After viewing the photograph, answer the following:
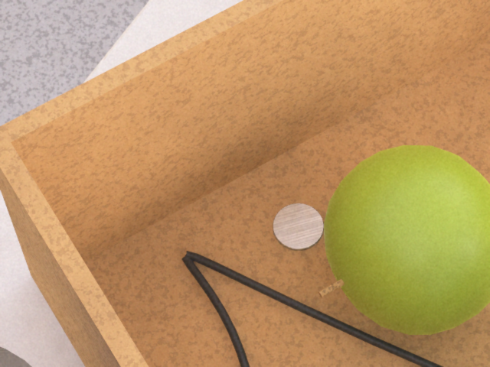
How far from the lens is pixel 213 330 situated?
0.640m

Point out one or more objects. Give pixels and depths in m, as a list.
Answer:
- coin [298,227]: 0.658 m

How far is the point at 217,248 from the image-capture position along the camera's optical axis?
2.153 ft

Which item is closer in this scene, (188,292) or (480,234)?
(480,234)

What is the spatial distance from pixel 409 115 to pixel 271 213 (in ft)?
0.250

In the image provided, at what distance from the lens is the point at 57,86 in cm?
153.4

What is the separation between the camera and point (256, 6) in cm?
57.1

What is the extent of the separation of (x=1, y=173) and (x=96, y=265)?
4.39 inches

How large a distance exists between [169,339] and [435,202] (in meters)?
0.128

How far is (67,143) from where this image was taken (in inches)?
22.43

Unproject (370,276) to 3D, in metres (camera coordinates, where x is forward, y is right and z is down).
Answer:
(0.588, 0.047, 0.035)

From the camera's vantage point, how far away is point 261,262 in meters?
0.653

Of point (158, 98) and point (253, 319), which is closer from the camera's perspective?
point (158, 98)

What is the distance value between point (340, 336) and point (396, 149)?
8.3 cm

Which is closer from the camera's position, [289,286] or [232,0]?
[289,286]

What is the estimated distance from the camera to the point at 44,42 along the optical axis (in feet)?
5.110

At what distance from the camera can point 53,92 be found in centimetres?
153.1

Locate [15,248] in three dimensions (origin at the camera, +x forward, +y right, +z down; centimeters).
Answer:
(66.2, -9.6, 2.7)
